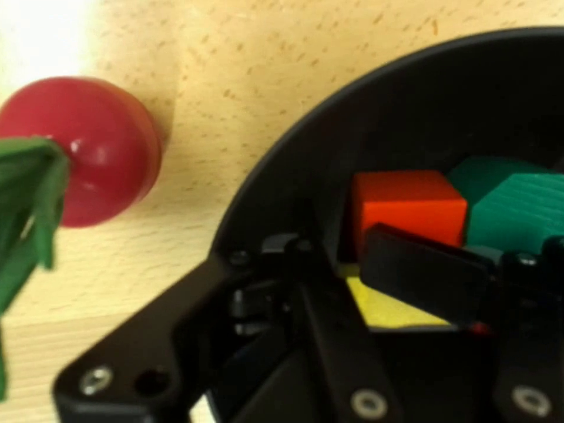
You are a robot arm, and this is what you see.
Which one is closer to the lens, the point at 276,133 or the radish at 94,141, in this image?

the radish at 94,141

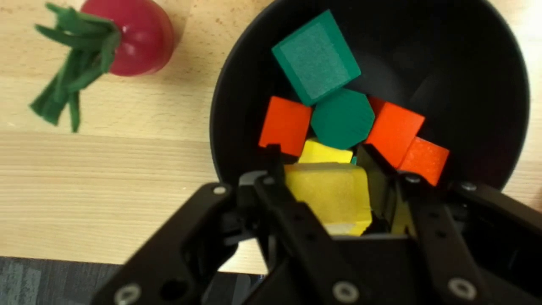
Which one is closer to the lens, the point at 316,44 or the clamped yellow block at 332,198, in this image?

the clamped yellow block at 332,198

